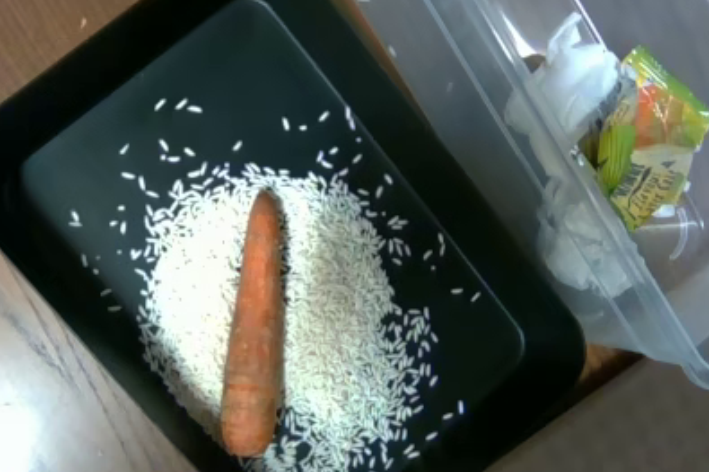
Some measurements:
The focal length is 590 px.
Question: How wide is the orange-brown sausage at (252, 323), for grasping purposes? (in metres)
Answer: 0.025 metres

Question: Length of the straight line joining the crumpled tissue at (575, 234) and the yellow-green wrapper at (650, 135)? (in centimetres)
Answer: 7.2 centimetres

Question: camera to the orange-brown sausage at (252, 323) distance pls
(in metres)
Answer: 0.282 metres

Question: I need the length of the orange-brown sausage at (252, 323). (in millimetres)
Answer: 131 millimetres

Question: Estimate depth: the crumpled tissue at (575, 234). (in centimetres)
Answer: 26.3 centimetres

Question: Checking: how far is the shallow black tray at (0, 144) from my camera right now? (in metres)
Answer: 0.263 metres

